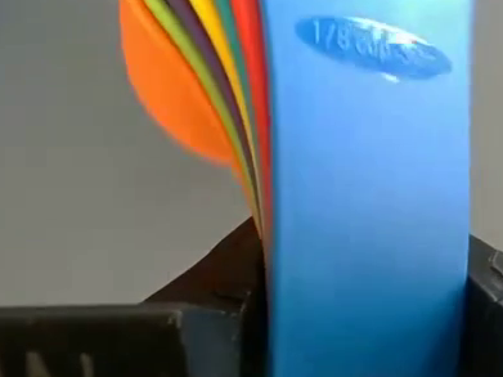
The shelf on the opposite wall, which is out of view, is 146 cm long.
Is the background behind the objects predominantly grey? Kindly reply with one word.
Yes
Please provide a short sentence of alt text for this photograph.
A fanned stack of colourful plastic measuring utensils is seen close up between dark gripper jaws against a plain grey background.
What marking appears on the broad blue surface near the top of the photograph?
The blue surface bears an oval containing raised lettering that begins with "1/8 cup".
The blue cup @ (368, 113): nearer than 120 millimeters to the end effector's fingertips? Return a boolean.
True
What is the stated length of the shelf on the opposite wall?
146 cm
